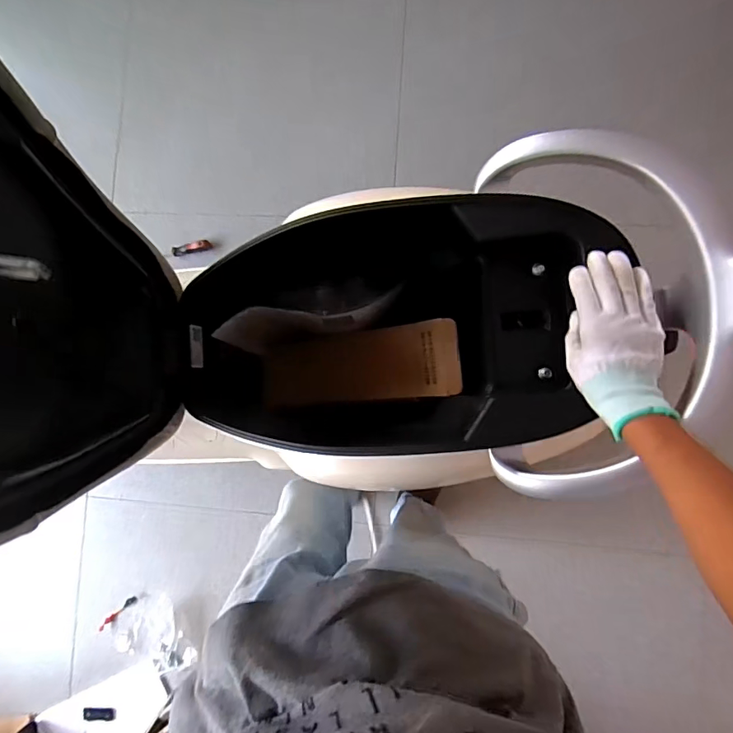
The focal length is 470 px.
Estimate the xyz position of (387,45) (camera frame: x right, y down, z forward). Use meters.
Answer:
(0.060, -0.917, 1.358)

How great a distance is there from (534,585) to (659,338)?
3.123ft

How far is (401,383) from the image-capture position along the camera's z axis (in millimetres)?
687

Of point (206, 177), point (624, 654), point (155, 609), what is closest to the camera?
point (624, 654)

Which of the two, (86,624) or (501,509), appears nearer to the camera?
(501,509)

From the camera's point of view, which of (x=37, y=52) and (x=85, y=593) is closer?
(x=37, y=52)

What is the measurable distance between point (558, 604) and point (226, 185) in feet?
4.92

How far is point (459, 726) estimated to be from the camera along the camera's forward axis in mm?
200

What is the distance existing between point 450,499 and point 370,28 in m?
1.31

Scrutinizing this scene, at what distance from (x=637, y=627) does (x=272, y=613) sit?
100.0 cm

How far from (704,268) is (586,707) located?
43.58 inches

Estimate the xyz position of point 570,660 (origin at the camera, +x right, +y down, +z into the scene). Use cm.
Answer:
(48.3, 69.5, 112.4)

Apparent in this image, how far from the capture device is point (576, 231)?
0.50 meters

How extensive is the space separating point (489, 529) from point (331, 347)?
0.75m

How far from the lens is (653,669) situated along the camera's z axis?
1.01 metres

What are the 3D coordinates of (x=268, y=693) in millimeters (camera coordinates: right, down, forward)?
(-63, 211, 306)

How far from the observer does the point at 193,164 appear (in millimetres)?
1445

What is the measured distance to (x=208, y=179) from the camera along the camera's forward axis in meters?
1.48

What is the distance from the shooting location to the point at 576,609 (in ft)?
3.68

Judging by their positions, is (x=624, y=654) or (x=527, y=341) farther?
(x=624, y=654)

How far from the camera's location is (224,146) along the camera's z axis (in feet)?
4.70

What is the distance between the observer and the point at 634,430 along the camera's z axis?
39.7cm

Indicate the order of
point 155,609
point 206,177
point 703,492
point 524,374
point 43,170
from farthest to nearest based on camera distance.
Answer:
point 206,177 → point 155,609 → point 524,374 → point 43,170 → point 703,492
